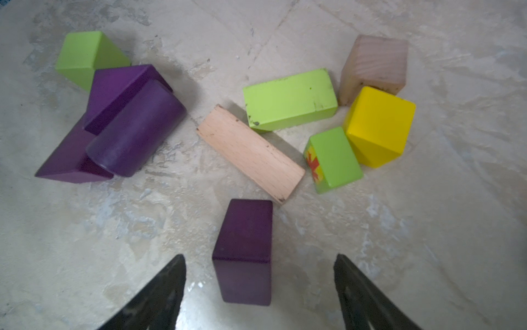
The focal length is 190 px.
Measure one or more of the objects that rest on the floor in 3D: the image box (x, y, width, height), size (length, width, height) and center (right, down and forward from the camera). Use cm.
- purple rectangular block: [212, 199, 61, 107], [5.4, 2.9, 2.9], [-1.0, 4.6, 10.5] cm
- purple cylinder block: [86, 79, 100, 98], [5.9, 2.3, 3.0], [-8.0, -2.0, 12.7] cm

